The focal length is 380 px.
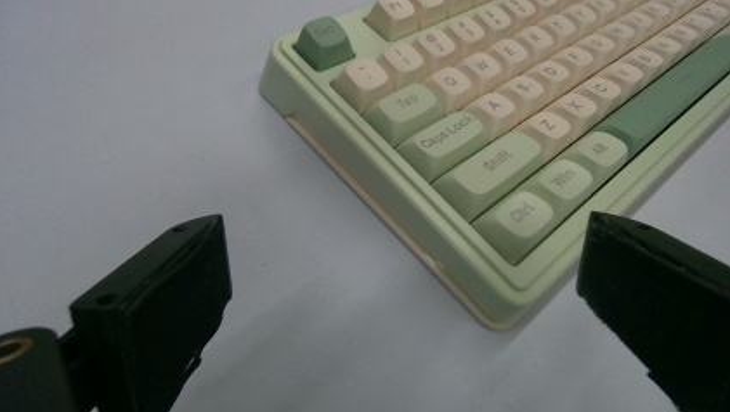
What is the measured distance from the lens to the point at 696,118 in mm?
159

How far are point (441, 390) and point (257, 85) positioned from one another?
15.6 cm

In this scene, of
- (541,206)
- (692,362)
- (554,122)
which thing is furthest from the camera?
(554,122)

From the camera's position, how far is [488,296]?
11.5 cm

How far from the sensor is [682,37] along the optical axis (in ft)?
0.600

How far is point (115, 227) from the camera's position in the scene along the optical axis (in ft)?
0.448

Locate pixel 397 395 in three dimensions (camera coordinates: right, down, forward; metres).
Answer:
(0.010, 0.056, 0.111)

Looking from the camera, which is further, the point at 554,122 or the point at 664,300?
the point at 554,122

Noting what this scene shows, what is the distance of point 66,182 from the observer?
5.77 inches

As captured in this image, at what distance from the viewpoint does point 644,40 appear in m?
0.187

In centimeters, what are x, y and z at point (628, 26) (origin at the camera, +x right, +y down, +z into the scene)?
(12.9, -8.8, 18.4)

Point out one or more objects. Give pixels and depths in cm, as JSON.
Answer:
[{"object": "Ctrl key", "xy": [521, 213], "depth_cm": 11.8}]

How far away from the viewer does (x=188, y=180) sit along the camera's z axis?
151mm

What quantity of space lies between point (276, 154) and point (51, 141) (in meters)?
0.095

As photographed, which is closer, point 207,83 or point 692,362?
point 692,362

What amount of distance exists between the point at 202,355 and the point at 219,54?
15.5 centimetres

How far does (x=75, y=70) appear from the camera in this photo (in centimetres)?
18.4

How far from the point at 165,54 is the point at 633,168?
22.2 cm
